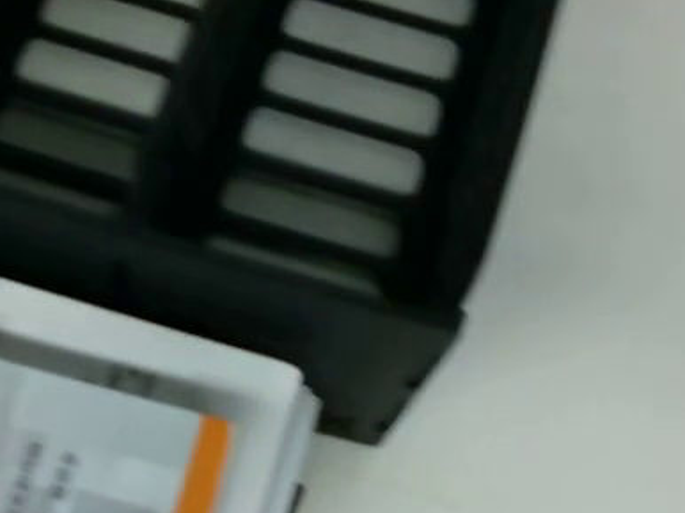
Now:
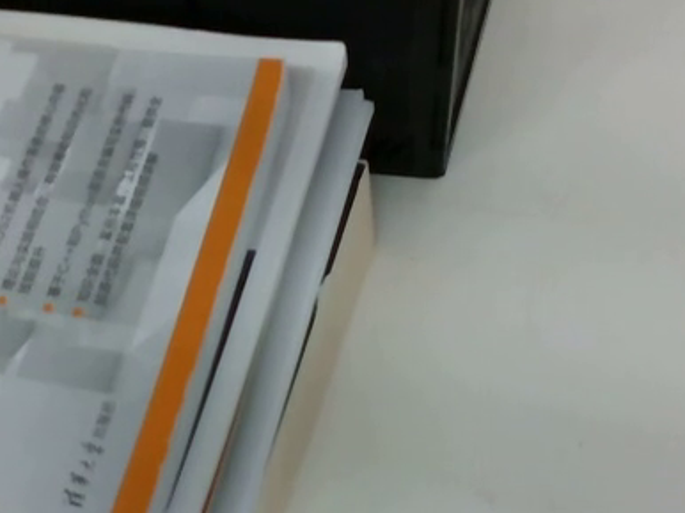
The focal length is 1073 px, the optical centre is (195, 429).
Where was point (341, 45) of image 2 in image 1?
[296, 371]
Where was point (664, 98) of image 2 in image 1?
[625, 376]
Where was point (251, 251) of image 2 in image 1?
out of view
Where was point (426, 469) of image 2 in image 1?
out of view
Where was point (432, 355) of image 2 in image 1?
out of view
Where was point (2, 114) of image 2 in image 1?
out of view
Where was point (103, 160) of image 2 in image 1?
out of view
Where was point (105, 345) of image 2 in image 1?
out of view
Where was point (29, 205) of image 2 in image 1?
out of view
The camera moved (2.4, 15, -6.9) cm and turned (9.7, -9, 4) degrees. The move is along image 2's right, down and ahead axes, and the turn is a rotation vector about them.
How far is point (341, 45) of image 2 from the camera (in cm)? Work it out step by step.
In image 1: (296, 371)
Lens distortion: small
Corrected for the turn = (296, 371) rotated by (-9.7, 9, -4) degrees = (473, 541)
Shift in y = 541 - 45 = 496 px
Pixels from centre = 541 - 429 = 112 px
Depth = (focal length * move down - pixels from centre * move ahead) / shift = (1073 * 15 - 112 * (-6.9)) / 496 = (16095 - (-772.8)) / 496 = 16867.8 / 496 = 34.0 cm
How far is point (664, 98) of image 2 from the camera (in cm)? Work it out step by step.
In image 1: (625, 376)
Lens distortion: small
Corrected for the turn = (625, 376) rotated by (-9.7, 9, -4) degrees = (839, 523)
Shift in y = 523 - 98 = 425 px
Pixels from centre = 523 - 429 = 94 px
Depth = (focal length * move down - pixels from centre * move ahead) / shift = (1073 * 15 - 94 * (-6.9)) / 425 = (16095 - (-648.6)) / 425 = 16743.6 / 425 = 39.4 cm
